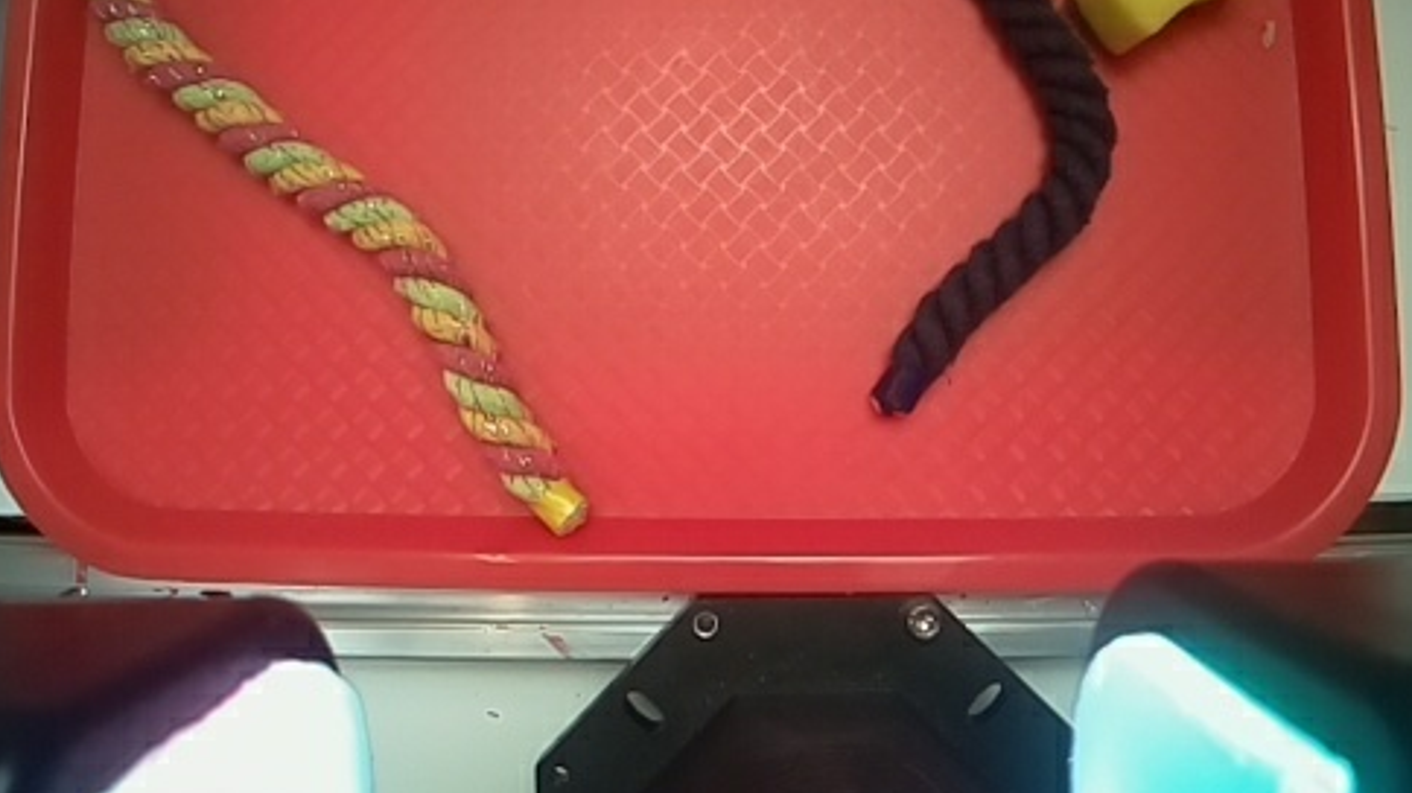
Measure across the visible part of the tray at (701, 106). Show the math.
True size ≈ 42.2 cm
Edge pixels: (7, 94), (1375, 94)
Apparent size = 1375 − 7 = 1368 px
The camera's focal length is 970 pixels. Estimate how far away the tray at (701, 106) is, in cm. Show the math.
Depth = focal length × true size / apparent size = 970 × 42.2 / 1368 = 29.9 cm
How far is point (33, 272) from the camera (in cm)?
28.8
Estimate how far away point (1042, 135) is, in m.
0.292
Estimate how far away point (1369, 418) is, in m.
0.271
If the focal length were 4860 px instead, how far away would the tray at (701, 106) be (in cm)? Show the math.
Depth = focal length × true size / apparent size = 4860 × 42.2 / 1368 = 149.9 cm
